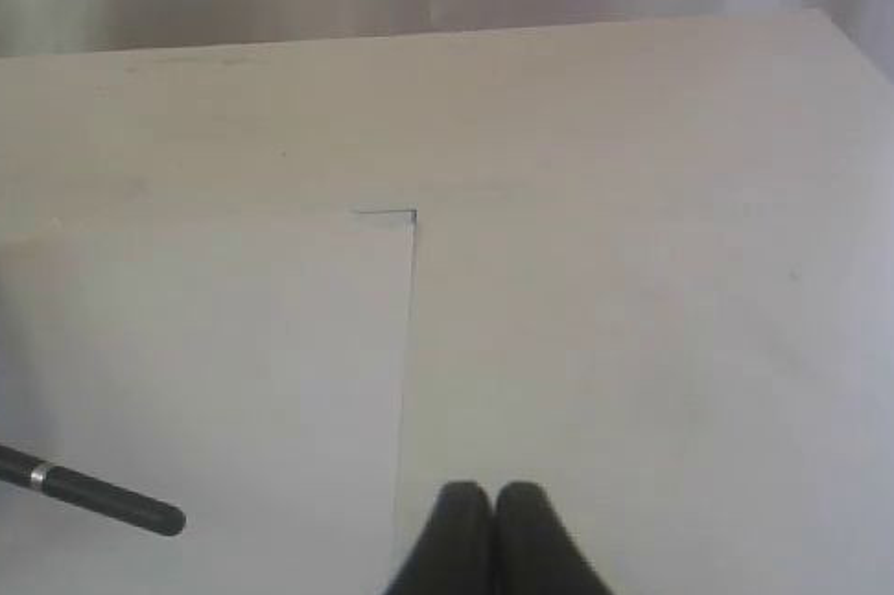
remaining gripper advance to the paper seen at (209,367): 10 inches
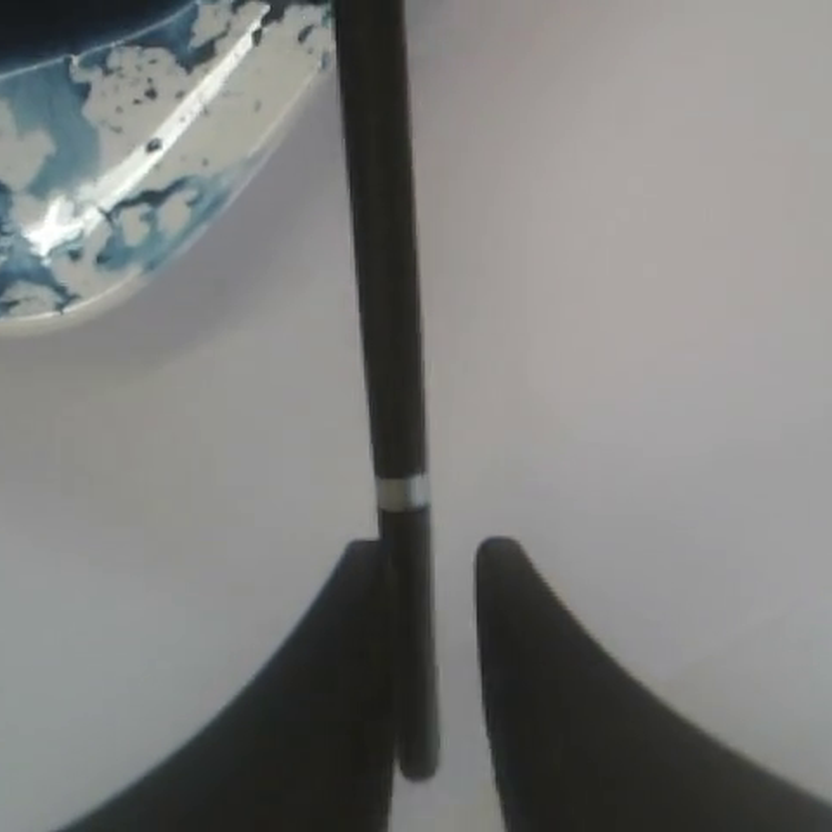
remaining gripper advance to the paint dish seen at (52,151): 2 inches
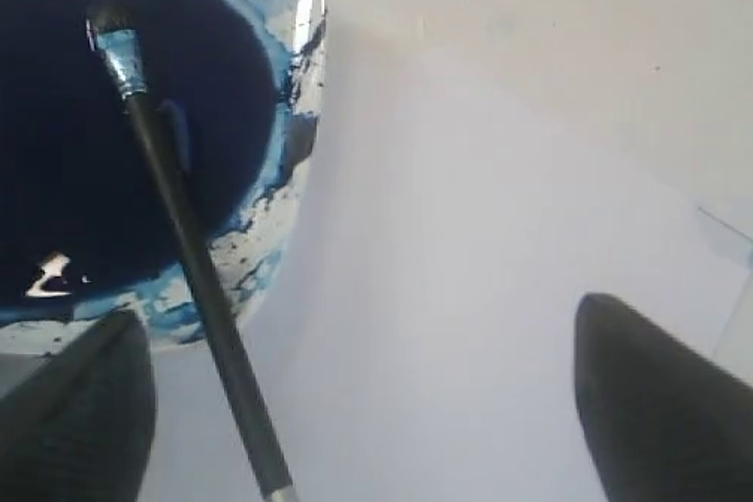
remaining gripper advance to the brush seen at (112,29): 10 inches
